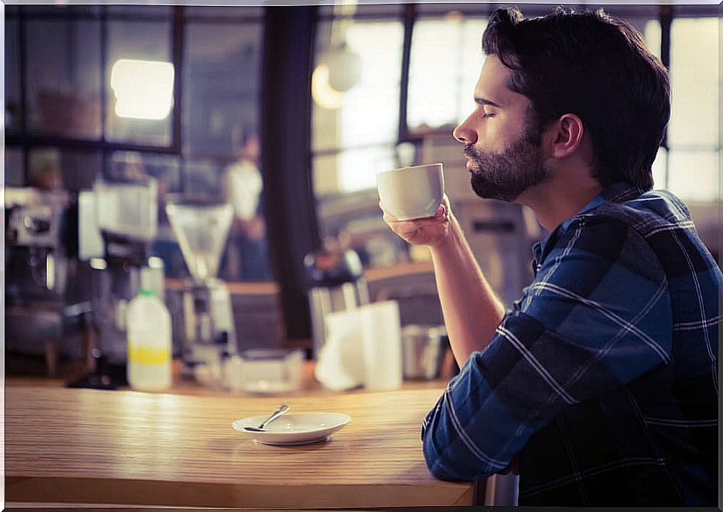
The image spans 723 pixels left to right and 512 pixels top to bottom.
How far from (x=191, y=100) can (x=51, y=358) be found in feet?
7.35

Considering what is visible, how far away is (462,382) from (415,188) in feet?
0.91

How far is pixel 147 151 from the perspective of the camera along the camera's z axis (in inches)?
114

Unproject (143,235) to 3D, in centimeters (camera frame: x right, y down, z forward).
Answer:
(-63, -6, 245)

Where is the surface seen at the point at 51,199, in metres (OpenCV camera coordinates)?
(-0.88, -0.16, 2.40)

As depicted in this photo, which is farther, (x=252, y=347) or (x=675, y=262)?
(x=252, y=347)

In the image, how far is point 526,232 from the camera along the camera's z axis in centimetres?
263

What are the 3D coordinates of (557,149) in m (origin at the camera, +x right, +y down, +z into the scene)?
(0.24, -0.13, 1.05)

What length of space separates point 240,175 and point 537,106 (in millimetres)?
2772

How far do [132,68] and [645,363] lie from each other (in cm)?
293

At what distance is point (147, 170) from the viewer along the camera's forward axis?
12.8 ft

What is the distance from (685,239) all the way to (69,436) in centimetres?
76

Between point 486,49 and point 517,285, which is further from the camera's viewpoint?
point 517,285

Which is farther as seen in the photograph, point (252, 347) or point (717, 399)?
point (252, 347)

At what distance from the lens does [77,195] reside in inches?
97.2

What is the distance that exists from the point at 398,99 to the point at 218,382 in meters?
1.68

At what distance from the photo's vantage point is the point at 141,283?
87.4 inches

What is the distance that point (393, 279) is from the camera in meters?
2.73

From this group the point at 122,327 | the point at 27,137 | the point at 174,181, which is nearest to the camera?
the point at 122,327

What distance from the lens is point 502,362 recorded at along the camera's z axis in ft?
2.89

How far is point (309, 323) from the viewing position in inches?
115

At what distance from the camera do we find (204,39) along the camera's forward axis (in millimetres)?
4242

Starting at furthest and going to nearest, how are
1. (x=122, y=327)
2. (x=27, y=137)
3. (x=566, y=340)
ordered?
(x=27, y=137) → (x=122, y=327) → (x=566, y=340)
